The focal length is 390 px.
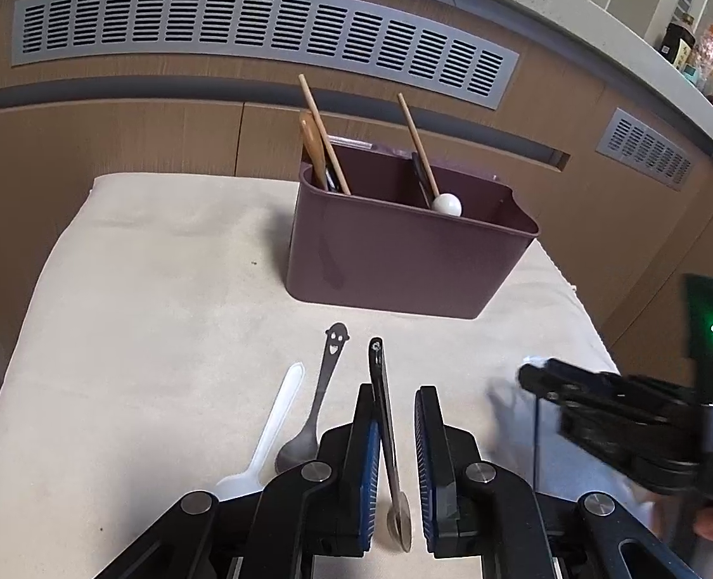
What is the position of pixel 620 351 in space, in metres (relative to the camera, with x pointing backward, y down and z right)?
(-0.785, 0.154, 0.639)

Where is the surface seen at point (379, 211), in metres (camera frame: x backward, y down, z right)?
(-0.250, -0.050, 0.014)

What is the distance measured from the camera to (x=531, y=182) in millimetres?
502

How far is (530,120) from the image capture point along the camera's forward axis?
1.417ft

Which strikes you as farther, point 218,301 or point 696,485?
point 218,301

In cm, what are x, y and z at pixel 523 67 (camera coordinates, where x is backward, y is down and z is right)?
(-38.0, -26.7, 19.3)

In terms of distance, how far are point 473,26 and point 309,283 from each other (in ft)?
1.07

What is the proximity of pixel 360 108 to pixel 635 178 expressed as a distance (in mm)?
486

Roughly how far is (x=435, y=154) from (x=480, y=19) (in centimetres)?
17.7

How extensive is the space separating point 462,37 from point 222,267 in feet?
1.12

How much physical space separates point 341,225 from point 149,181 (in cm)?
26.4

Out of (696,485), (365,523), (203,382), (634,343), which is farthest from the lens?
(634,343)

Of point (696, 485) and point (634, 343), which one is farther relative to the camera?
point (634, 343)

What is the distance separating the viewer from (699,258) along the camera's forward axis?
0.58 metres

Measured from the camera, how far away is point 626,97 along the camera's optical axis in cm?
41.3

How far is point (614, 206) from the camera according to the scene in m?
0.56

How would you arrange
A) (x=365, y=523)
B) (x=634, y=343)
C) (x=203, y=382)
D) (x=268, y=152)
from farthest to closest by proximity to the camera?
(x=634, y=343), (x=268, y=152), (x=203, y=382), (x=365, y=523)

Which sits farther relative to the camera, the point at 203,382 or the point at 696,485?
the point at 203,382

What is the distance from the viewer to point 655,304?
2.278 feet

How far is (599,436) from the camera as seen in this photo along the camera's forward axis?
5.94 inches

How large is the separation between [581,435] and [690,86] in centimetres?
59.3

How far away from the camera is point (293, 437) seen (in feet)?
0.74

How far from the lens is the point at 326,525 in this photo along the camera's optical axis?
0.224 feet
